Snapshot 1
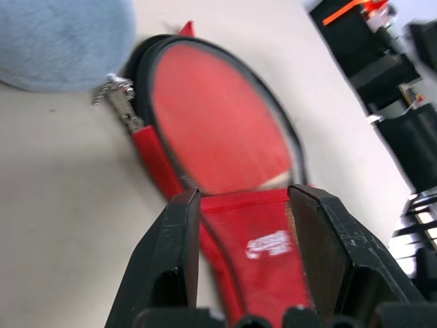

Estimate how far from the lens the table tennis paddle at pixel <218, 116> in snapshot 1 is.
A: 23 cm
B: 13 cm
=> A
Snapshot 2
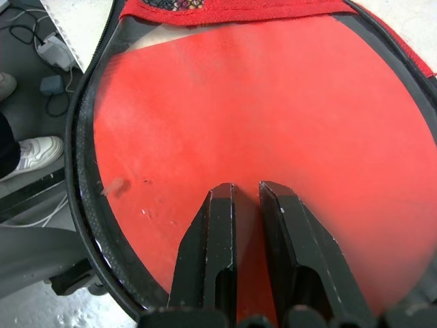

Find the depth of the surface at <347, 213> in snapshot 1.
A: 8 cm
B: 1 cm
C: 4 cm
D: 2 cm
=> A
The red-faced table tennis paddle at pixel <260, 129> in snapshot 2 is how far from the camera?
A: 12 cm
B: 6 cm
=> A
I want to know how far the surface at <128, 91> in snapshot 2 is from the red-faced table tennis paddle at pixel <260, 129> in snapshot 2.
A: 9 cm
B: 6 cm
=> B
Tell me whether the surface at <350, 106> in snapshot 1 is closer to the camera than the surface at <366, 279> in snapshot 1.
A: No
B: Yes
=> A
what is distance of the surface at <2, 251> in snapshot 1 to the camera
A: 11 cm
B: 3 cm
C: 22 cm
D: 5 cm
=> A
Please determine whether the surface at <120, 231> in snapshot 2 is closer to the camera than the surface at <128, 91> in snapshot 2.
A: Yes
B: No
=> A
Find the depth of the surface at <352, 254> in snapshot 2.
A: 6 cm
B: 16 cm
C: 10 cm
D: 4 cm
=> C
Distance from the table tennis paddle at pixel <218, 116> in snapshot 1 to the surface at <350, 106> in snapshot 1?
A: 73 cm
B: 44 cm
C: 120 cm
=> B
